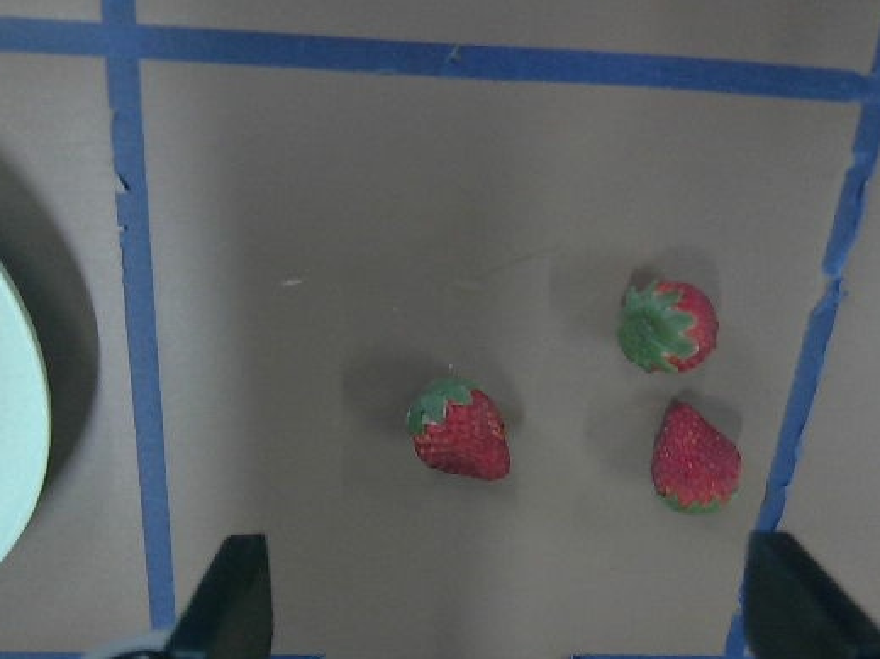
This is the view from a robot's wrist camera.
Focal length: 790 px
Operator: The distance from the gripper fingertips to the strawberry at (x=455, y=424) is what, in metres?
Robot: 0.103
